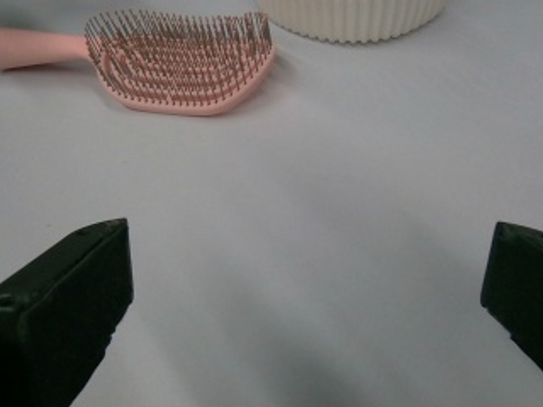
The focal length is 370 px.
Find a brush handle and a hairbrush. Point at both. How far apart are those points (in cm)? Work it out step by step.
Brush handle: at (9, 48), depth ≈ 25.5 cm
Hairbrush: at (180, 63), depth ≈ 23.3 cm
Difference in the image plane ≈ 12.7 cm
Depth difference = 25.5 - 23.3 = 2.2 cm
Straight-line distance = √(difference in the image plane² + depth difference²) = √(12.7² + 2.2²) = 12.9 cm
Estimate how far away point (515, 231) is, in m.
0.079
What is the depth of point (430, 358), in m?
0.131
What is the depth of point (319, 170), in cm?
18.7
